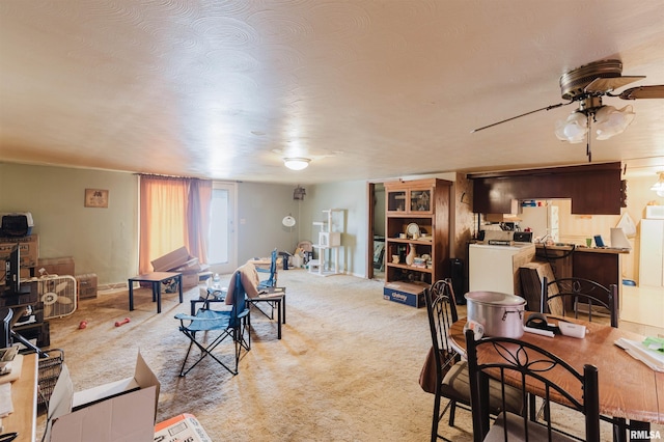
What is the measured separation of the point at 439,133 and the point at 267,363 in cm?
263

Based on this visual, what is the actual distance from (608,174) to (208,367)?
5549 mm

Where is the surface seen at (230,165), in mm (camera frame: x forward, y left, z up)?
(4707, 1518, 833)

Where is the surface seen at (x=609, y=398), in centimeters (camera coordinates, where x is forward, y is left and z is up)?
(113, -100, -64)

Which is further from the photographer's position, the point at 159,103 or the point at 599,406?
the point at 159,103

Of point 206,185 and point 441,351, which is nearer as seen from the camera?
point 441,351

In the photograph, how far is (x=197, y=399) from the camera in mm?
2334

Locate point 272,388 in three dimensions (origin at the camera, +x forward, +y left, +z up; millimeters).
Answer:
(2504, 476, -1337)

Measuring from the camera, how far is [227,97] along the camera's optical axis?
1.94 m

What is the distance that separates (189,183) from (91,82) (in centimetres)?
469

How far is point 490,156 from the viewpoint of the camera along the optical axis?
12.6 ft

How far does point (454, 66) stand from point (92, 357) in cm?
382

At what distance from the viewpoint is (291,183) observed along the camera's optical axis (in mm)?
7582

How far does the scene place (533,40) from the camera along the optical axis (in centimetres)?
129

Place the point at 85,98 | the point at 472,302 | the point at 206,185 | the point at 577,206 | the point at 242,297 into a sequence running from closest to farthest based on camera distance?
the point at 472,302 < the point at 85,98 < the point at 242,297 < the point at 577,206 < the point at 206,185

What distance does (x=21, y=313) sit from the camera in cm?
254

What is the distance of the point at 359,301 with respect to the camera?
498cm

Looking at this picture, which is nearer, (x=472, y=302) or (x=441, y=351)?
(x=472, y=302)

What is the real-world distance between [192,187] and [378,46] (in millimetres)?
5713

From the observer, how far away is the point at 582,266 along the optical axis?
459 cm

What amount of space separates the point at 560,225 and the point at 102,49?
8.41m

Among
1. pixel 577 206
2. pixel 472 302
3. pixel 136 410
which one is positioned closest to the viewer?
pixel 136 410

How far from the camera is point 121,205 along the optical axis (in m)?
5.54
